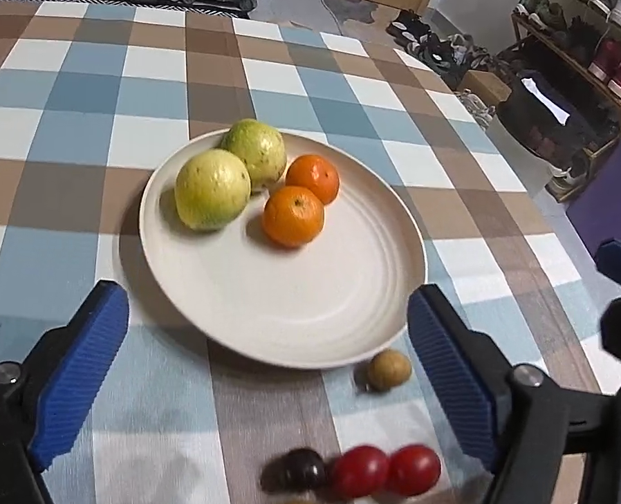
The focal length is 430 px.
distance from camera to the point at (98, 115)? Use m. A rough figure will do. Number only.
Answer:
0.38
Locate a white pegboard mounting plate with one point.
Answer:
can't see any white pegboard mounting plate
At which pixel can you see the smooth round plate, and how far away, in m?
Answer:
(314, 312), 0.33 m
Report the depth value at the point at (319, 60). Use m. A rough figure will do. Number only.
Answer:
0.61
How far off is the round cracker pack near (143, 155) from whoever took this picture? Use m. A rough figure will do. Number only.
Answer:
not in view
